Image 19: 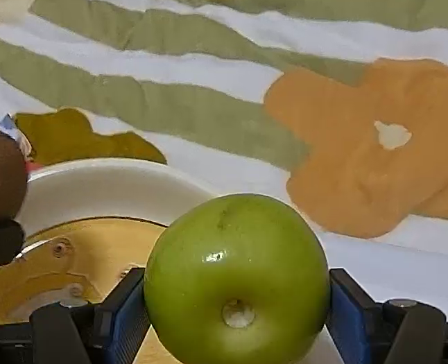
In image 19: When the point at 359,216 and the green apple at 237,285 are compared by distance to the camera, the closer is the green apple at 237,285.
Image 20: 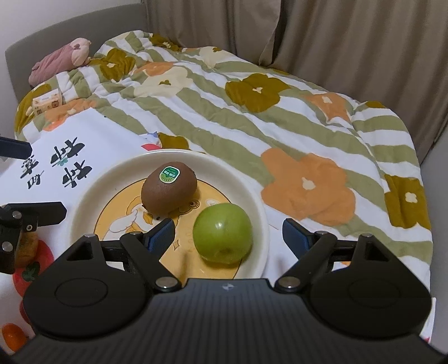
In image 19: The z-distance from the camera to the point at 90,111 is 24.4 inches.
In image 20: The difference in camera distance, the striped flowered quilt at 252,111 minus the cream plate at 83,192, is 20.7 inches.
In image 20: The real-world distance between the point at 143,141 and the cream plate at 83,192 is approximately 6.1 inches.
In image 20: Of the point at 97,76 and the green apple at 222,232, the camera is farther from the point at 97,76.
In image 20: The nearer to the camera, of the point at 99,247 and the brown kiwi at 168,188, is the point at 99,247.
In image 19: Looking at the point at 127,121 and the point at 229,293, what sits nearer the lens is the point at 229,293.
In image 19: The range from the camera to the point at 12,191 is 7.5 inches.
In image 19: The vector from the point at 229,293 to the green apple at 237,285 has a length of 0.1 inches.
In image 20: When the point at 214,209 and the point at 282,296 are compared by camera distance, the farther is the point at 214,209.
